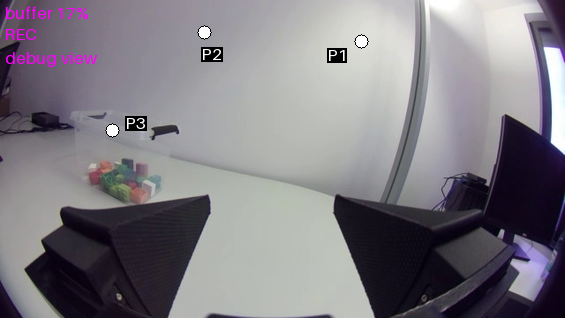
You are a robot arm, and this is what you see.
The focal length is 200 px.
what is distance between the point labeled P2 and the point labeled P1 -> roughly 684mm
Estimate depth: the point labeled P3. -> roughly 295mm
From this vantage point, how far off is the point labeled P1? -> roughly 756mm
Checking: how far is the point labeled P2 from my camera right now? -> roughly 685mm
